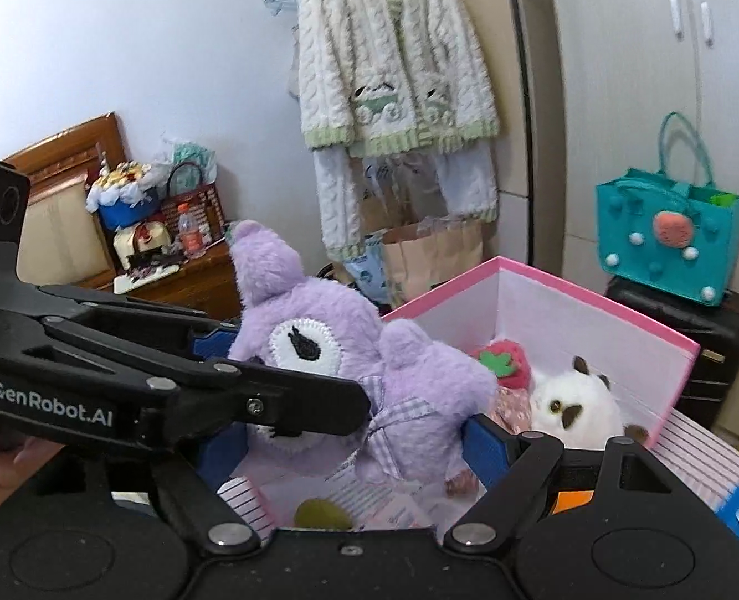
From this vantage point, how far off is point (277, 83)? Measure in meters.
Estimated at 1.410 m.

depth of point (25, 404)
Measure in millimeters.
Point (25, 404) sits about 69 mm away.

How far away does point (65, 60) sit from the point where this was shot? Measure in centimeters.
It's 96.5 cm away.

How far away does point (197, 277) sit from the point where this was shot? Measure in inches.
It's 46.4 in away.

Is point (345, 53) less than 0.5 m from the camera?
No

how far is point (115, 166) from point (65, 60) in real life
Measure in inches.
18.8 in or so.

